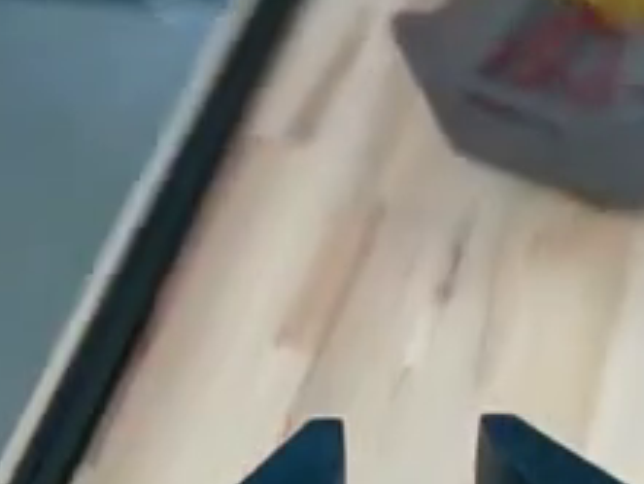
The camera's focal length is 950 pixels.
From the camera, how far is pixel (479, 164)?
(a) 18.9in (b) 2.8in (c) 10.1in (d) 5.4in
=> a
What's the depth to pixel (199, 392)?
(a) 34.8in (b) 66.7in (c) 128.1in (d) 18.1in
=> d
Does pixel (74, 397) fall at a range of less than 10in from the camera?
(a) Yes (b) No
=> b
Looking at this photo, would you say pixel (552, 432) is nearer to the camera than pixel (182, 325)?
(a) No (b) Yes
=> b
camera to pixel (135, 430) distance pls
(a) 18.1in (b) 9.6in
=> a
